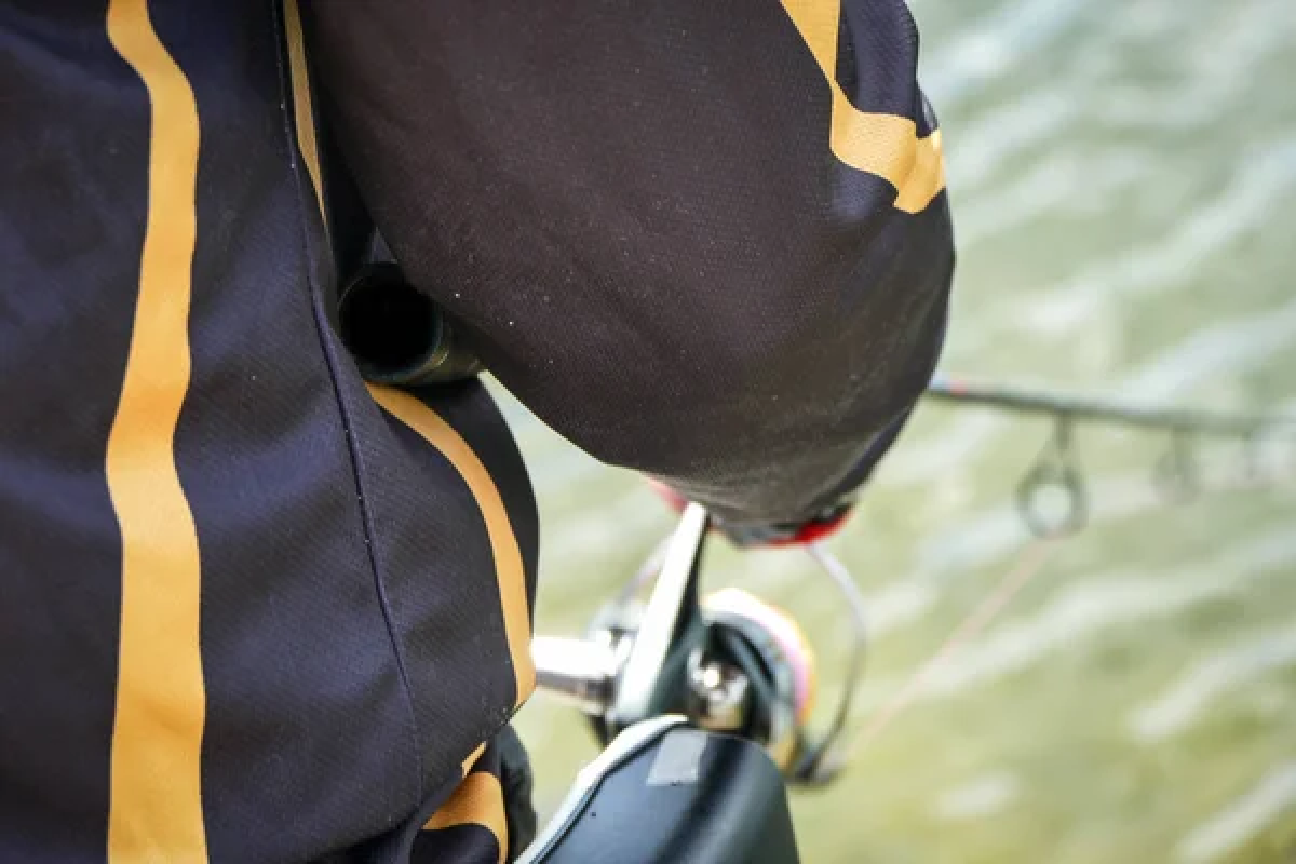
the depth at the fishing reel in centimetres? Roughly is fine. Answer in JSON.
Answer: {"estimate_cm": 99}
